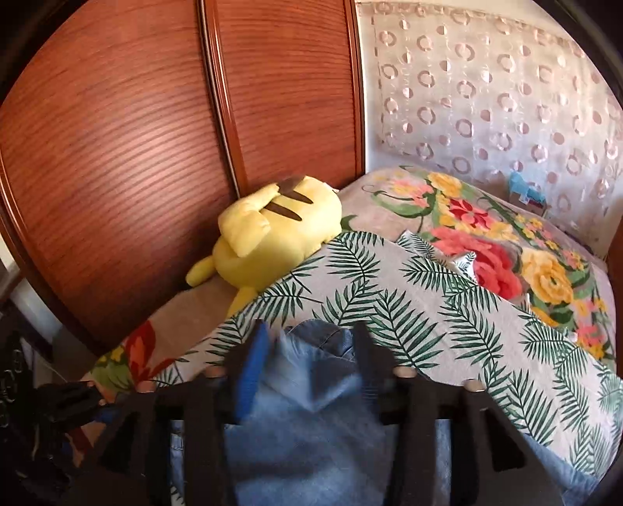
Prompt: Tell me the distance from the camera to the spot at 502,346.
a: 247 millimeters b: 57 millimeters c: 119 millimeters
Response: a

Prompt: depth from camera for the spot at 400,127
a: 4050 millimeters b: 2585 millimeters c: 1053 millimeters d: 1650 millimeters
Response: d

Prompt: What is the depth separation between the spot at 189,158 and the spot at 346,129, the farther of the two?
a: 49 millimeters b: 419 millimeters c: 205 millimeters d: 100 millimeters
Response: b

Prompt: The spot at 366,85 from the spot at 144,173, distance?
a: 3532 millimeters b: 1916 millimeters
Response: b

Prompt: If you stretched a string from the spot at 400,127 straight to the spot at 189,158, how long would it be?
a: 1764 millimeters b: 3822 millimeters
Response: a

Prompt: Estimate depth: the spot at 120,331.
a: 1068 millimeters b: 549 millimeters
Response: b

